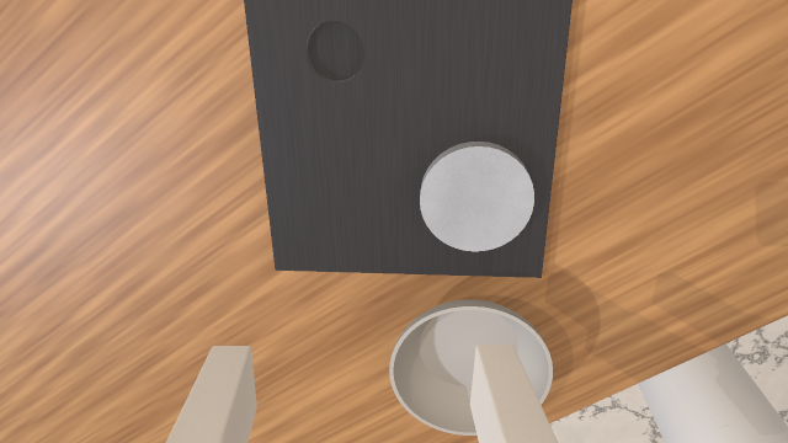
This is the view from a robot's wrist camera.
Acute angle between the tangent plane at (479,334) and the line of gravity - 90 deg
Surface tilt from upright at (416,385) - 34 deg
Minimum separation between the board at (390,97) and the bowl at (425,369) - 1.2 cm
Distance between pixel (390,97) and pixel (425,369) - 15.7 cm
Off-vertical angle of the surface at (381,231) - 90 deg
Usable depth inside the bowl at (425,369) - 2.3 cm
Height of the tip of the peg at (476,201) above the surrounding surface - 0.8 cm
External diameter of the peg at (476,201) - 5.4 cm
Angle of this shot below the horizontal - 65 deg
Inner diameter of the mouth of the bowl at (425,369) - 8.0 cm
